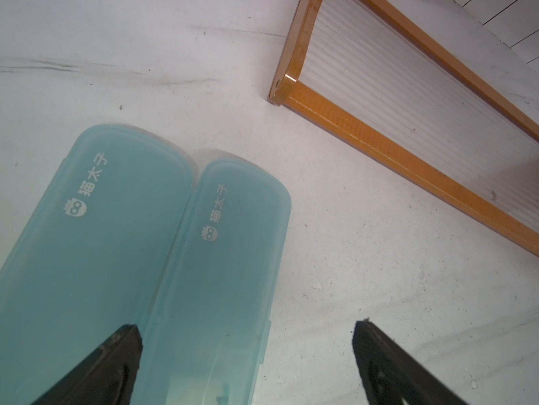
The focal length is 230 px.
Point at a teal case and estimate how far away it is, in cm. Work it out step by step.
Pixel: (97, 270)
Opposite edges: (5, 261), (269, 309)
Apparent size = sqrt((269 - 5)^2 + (309 - 261)^2) = 268 px
Actual size ≈ 14.8 cm
Depth = focal length * actual size / apparent size = 230 * 14.8 / 268 = 12.7 cm
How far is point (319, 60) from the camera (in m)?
0.222
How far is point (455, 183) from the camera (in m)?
0.234
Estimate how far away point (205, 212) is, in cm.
15.0
